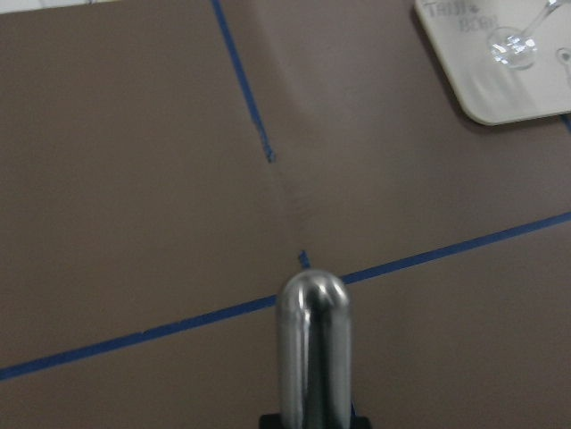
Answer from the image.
Query: does the camera sit more than 900 mm from the point at (507, 56)
(Y/N)
Result: N.
Query: For the point at (282, 71) and the point at (505, 328), which is farther from the camera?
Result: The point at (282, 71).
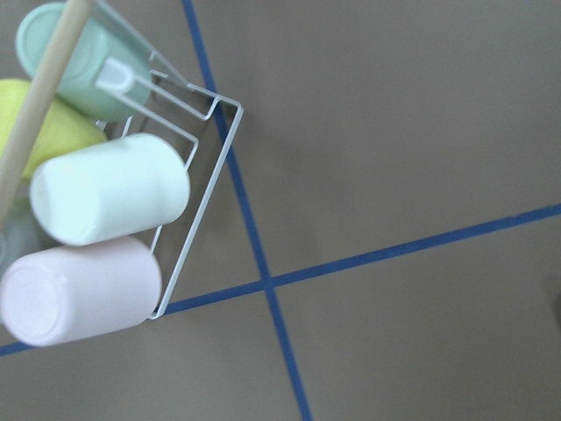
Query: does the camera sit more than 200 mm from the point at (245, 233)
(Y/N)
Result: Y.
